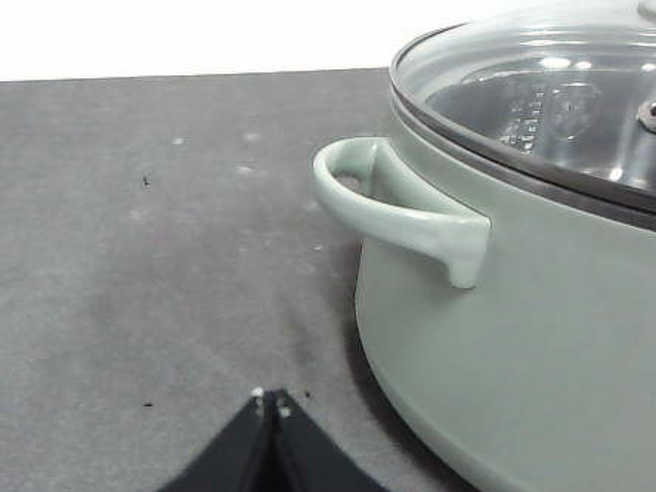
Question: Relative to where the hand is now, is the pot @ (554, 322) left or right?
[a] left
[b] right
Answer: [b]

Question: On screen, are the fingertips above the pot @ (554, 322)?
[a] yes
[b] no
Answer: [b]

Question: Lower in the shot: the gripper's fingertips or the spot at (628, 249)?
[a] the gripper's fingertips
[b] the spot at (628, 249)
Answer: [a]

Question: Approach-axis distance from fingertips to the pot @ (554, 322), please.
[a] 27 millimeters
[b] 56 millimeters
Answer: [b]

